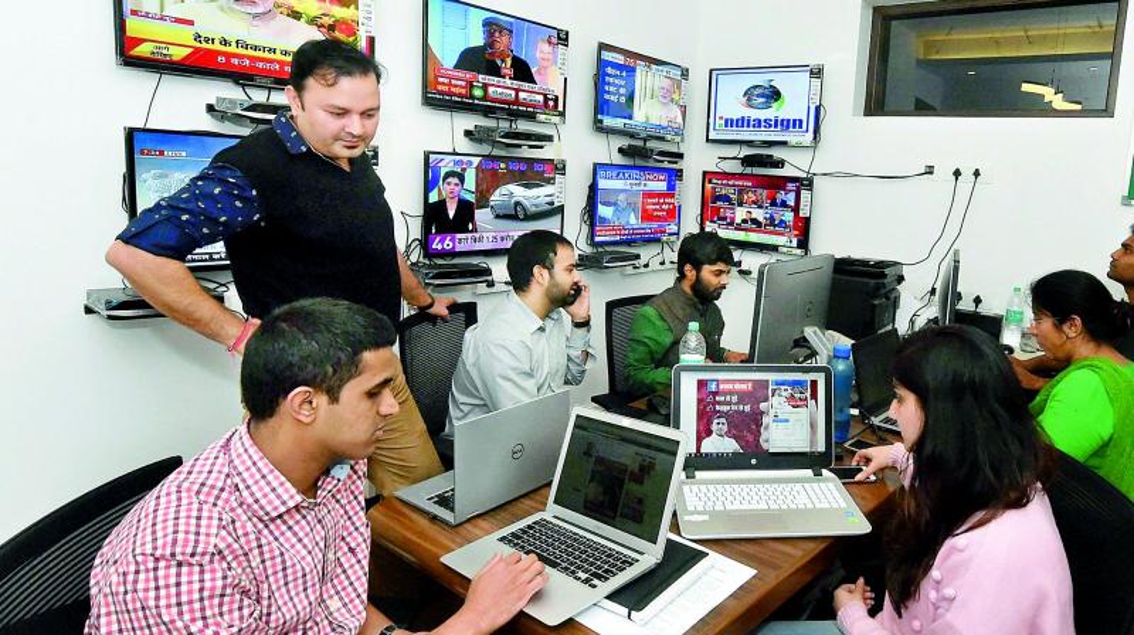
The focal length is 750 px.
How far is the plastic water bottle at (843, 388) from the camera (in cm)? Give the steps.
Edges: (841, 343), (845, 442)
Actual size parallel to the image plane ~ 29.9 cm
Size in the image = sqrt((845 - 841)**2 + (442 - 343)**2) = 99 px
Distance from the camera = focal length * actual size / size in the image = 750 * 29.9 / 99 = 226.5 cm
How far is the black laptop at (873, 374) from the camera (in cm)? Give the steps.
Edges: (879, 331), (875, 431)
Actual size parallel to the image plane ~ 31.2 cm
Size in the image = sqrt((879 - 875)**2 + (431 - 331)**2) = 100 px
Distance from the camera = focal length * actual size / size in the image = 750 * 31.2 / 100 = 234.0 cm
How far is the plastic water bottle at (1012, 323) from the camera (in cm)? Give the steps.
Edges: (1021, 287), (1012, 352)
Actual size parallel to the image plane ~ 30.6 cm
Size in the image = sqrt((1021 - 1012)**2 + (352 - 287)**2) = 66 px
Distance from the camera = focal length * actual size / size in the image = 750 * 30.6 / 66 = 347.7 cm
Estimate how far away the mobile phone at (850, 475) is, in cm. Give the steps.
Edges: (828, 469), (878, 479)
Actual size parallel to the image plane ~ 12.7 cm
Size in the image = sqrt((878 - 828)**2 + (479 - 469)**2) = 51 px
Distance from the camera = focal length * actual size / size in the image = 750 * 12.7 / 51 = 186.8 cm
